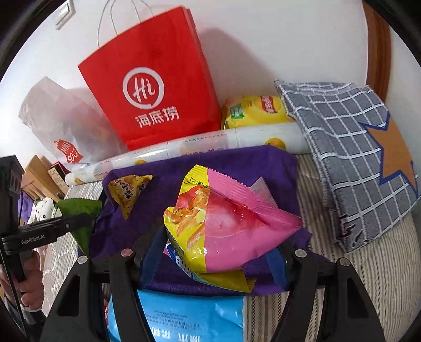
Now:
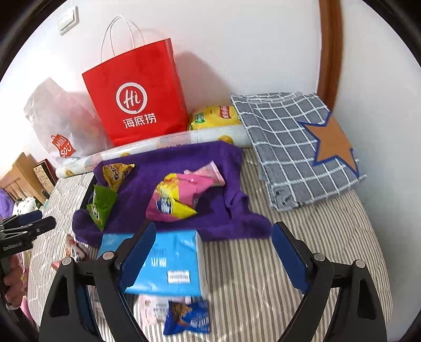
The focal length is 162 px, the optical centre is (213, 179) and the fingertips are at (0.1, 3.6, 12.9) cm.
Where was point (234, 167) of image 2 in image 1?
[289, 184]
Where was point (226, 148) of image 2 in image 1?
[277, 157]
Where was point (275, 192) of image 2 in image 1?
[345, 229]
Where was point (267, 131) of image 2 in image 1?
[329, 135]
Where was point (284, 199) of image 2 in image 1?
[355, 238]
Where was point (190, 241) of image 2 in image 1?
[234, 313]
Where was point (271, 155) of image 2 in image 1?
[341, 174]
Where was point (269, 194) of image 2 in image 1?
[334, 227]
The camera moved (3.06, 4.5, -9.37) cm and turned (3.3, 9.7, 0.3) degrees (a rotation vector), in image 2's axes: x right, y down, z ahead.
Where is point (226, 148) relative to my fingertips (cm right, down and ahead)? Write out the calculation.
In image 1: (277, 157)
Lens distortion: too large to triangulate
Depth ≈ 33.6 cm
Right of the camera = (x - centre x) × depth / focal length = (226 - 213) × 33.6 / 162 = 2.7 cm
Down from the camera = (y - centre y) × depth / focal length = (148 - 179) × 33.6 / 162 = -6.4 cm
Offset = (right, down, depth) - fingertips = (2.7, -6.4, 33.6) - (0.1, 3.6, 12.9) = (2.6, -10.0, 20.7) cm
Between the fingers? no
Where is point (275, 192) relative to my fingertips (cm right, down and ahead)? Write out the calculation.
In image 1: (345, 229)
Lens distortion: too large to triangulate
Depth ≈ 24.9 cm
Right of the camera ≈ 10.0 cm
Down from the camera ≈ 2.2 cm
Offset = (right, down, depth) - fingertips = (10.0, 2.2, 24.9) - (0.1, 3.6, 12.9) = (9.9, -1.4, 12.0) cm
Between the fingers? no
